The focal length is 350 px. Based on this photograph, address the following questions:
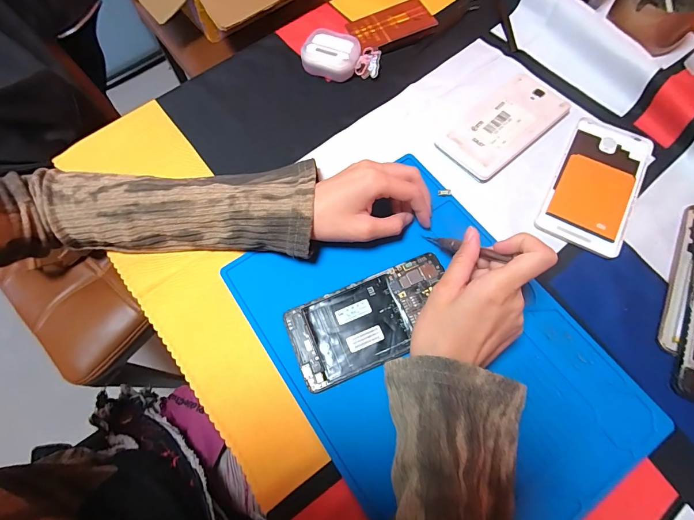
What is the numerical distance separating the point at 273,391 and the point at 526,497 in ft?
0.68

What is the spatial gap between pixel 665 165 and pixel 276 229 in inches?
15.62

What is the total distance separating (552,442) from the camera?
27.2 cm

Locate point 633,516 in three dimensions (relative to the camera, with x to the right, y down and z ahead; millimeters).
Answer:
(204, 183, 251)

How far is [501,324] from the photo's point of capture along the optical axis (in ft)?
0.79

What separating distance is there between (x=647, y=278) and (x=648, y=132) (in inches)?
6.98

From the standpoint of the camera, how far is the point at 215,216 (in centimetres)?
30.5

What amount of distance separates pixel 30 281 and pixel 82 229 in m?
0.53

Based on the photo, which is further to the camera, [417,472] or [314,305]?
[314,305]

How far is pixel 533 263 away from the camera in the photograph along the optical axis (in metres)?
0.23

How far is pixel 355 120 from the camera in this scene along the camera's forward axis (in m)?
0.40

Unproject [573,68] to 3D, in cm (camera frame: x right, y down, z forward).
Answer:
(26.4, -22.4, 41.2)

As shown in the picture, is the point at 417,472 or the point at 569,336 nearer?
the point at 417,472

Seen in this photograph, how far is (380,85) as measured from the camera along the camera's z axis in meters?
0.41

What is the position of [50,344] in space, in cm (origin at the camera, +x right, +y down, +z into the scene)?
(-52.8, 15.2, 62.9)

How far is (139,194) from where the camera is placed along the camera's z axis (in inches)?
12.01

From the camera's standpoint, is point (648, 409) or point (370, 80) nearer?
point (648, 409)

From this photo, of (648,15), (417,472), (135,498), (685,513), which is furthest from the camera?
(648,15)

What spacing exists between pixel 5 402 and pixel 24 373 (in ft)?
0.33

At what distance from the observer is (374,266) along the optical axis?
0.32 metres

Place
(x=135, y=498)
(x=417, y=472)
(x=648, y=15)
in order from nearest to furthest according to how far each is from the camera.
1. (x=417, y=472)
2. (x=135, y=498)
3. (x=648, y=15)

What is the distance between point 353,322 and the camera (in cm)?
30.6

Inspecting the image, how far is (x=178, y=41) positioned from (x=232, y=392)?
41.63 inches
